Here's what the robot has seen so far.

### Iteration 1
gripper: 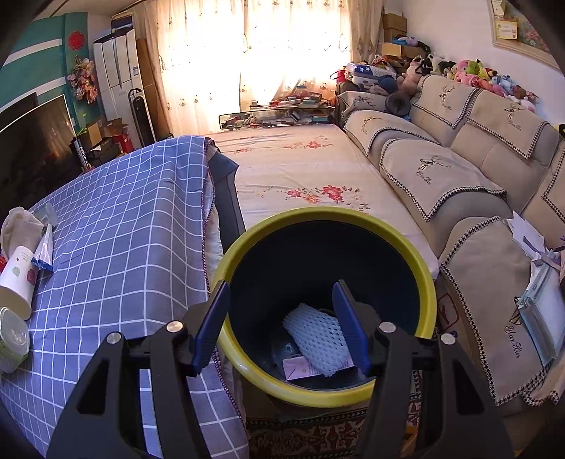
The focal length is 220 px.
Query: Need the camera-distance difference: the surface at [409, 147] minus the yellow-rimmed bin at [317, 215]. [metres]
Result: By about 0.68 metres.
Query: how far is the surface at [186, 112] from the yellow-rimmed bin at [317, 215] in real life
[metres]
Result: Around 2.73 metres, point to point.
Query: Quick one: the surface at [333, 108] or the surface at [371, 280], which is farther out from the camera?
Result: The surface at [333, 108] is further.

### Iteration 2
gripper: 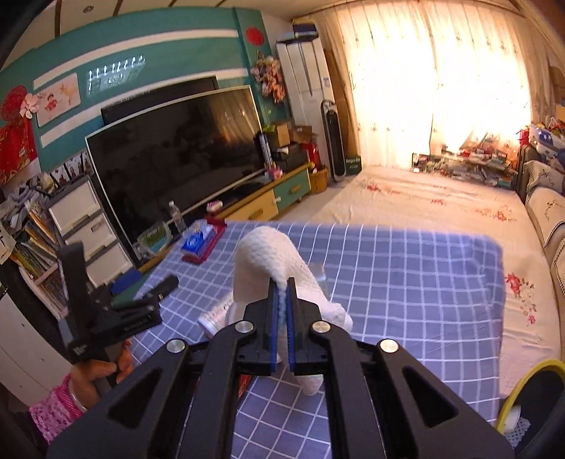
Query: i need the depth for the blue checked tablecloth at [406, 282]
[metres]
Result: It's 0.26 metres away.
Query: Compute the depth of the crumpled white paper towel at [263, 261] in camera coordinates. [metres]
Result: Maybe 0.12 metres.
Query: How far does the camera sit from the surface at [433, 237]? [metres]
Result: Roughly 0.29 metres.
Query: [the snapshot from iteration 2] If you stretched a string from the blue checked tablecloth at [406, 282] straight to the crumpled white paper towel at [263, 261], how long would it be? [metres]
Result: approx 0.24 metres
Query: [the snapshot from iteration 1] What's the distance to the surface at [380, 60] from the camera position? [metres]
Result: 1.68 metres.
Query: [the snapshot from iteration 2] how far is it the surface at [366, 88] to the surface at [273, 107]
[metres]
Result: Looks like 1.14 metres.
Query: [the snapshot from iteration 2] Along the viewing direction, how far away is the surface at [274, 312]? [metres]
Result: Somewhere near 0.09 metres.
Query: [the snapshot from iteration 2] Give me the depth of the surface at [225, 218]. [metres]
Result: It's 1.50 metres away.
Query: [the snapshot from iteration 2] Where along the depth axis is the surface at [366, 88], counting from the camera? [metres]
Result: Approximately 2.02 metres.
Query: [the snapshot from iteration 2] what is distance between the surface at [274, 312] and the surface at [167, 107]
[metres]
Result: It's about 1.68 metres.
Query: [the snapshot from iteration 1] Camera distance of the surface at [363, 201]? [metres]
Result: The camera is 1.07 metres from the surface at [363, 201].
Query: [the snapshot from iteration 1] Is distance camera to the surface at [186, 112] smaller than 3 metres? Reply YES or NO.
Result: YES
